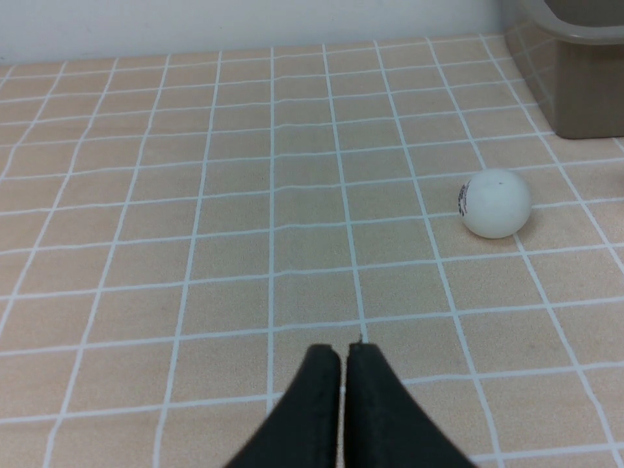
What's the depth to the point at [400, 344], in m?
0.290 m
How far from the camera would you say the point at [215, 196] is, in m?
0.393 m
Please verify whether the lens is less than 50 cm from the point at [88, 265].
Yes
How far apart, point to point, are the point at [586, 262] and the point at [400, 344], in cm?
11.9 cm
